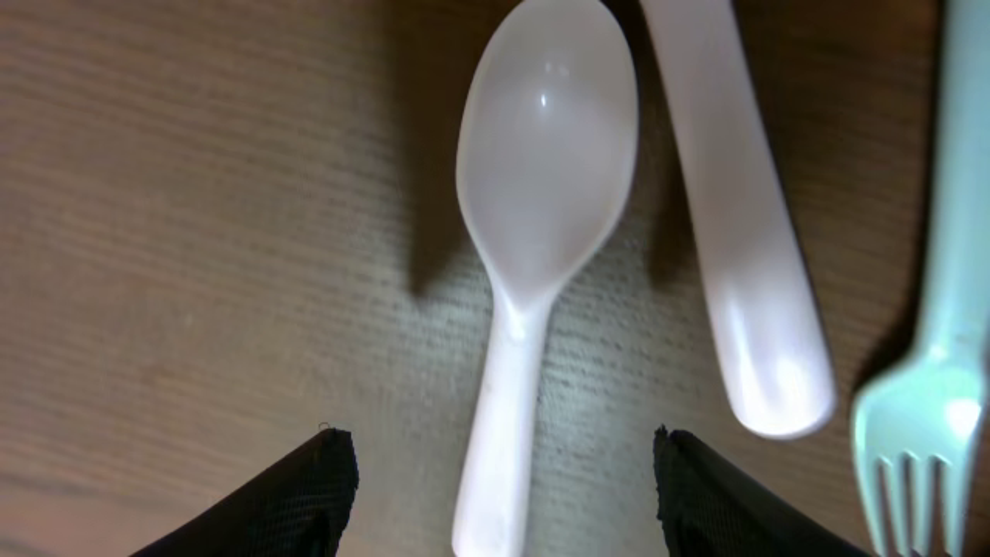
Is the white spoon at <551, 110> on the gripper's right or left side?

right

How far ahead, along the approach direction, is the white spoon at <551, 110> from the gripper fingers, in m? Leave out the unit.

0.019

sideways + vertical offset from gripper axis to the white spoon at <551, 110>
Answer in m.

right 0.010; up 0.060

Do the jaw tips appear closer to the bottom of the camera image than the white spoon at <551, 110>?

yes

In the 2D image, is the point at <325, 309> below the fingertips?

no

